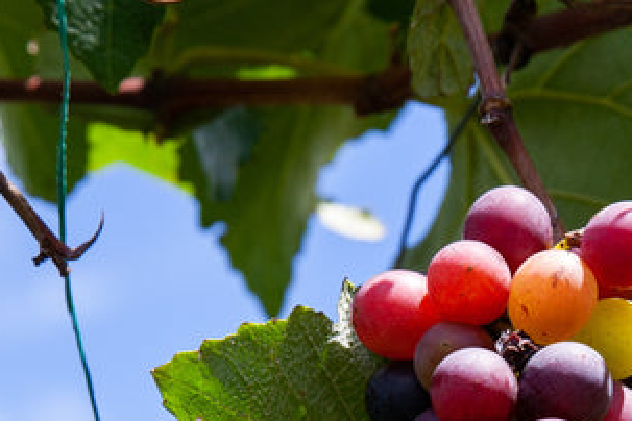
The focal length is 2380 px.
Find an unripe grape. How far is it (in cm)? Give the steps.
Location: (551, 294)
Endpoints: (528, 334), (576, 253)
Apparent size = sqrt((576 - 528)^2 + (334 - 253)^2) = 94 px
Real size ≈ 2.1 cm
Depth = focal length * real size / apparent size = 2380 * 2.1 / 94 = 53.2 cm
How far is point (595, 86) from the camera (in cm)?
73.5
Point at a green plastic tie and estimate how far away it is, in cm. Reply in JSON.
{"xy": [67, 92], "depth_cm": 60.5}
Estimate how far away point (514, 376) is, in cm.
53.5
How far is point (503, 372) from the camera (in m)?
0.530
